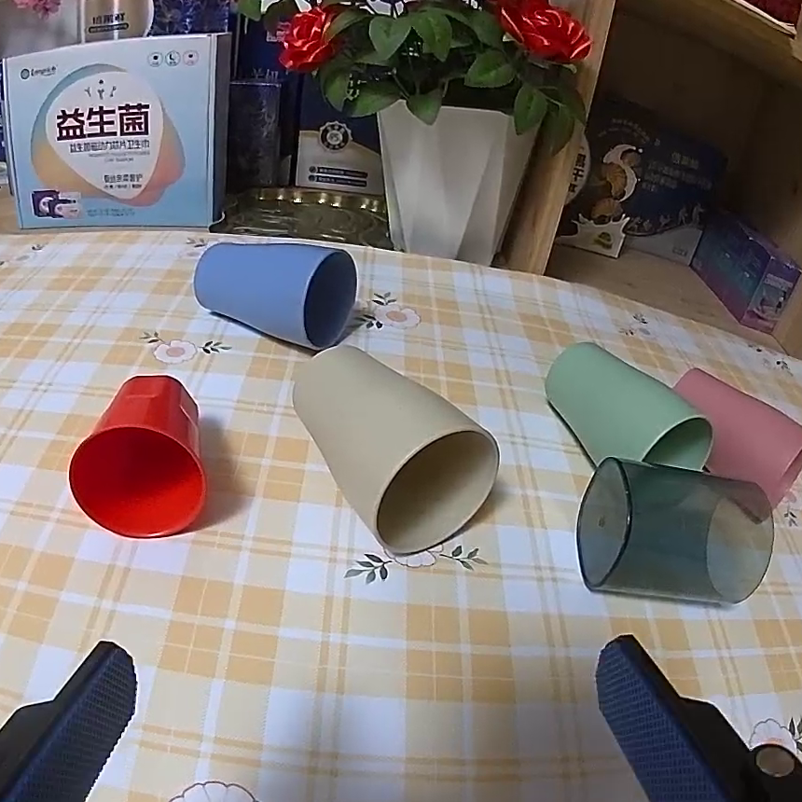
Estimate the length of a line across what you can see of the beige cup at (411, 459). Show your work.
Real span ≈ 11.8 cm
Edge pixels: (326, 351), (464, 525)
Apparent span = √((464 − 326)² + (525 − 351)²) = 222 px
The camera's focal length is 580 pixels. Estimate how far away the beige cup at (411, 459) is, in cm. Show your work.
Depth = focal length × real span ÷ apparent span = 580 × 11.8 ÷ 222 = 30.8 cm
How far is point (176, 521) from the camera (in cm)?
26.7
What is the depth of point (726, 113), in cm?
63.0
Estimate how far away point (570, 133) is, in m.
0.401
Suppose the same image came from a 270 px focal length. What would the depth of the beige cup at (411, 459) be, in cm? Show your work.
Depth = focal length × real span ÷ apparent span = 270 × 11.8 ÷ 222 = 14.4 cm
